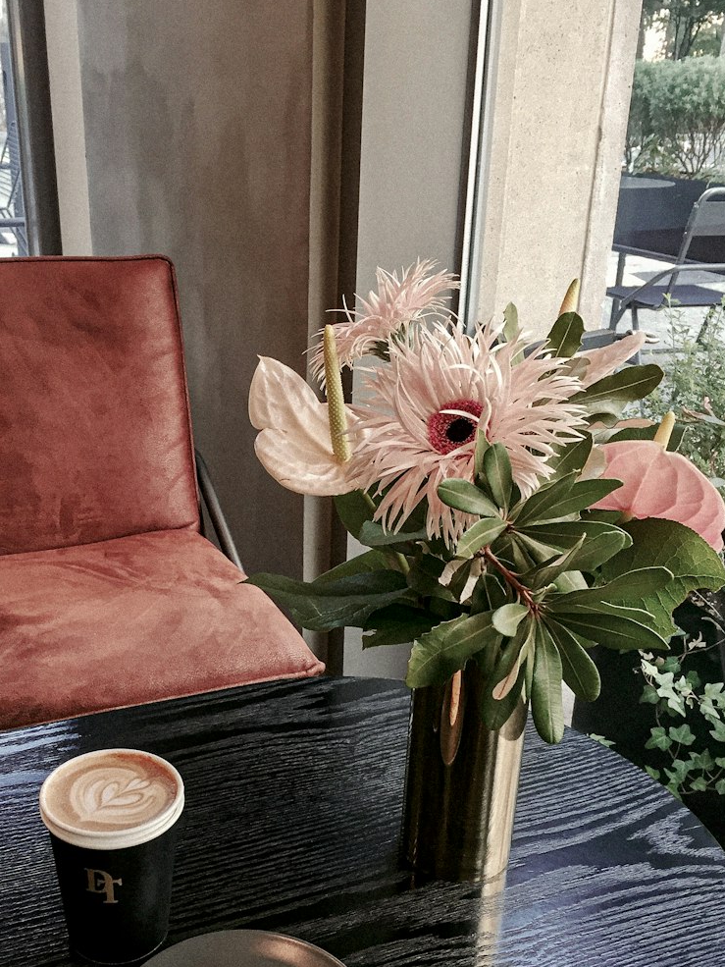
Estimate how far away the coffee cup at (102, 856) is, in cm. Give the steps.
Opposite edges: (111, 748), (111, 964)
Physical size: about 14.6 cm
Size in pixels = 964 - 748 = 216 px
Focal length: about 1060 px
Depth = focal length * physical size / size in pixels = 1060 * 14.6 / 216 = 71.6 cm
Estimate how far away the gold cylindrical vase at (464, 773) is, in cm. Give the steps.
Opposite edges: (472, 666), (454, 880)
Physical size: about 16.0 cm
Size in pixels = sqrt((472 - 454)^2 + (880 - 666)^2) = 215 px
Depth = focal length * physical size / size in pixels = 1060 * 16.0 / 215 = 78.9 cm
